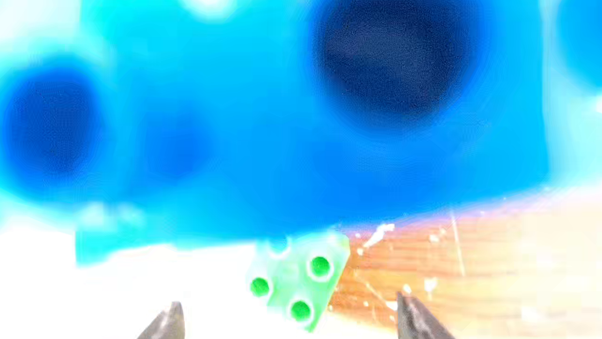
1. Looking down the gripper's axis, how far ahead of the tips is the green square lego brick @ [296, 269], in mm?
17mm
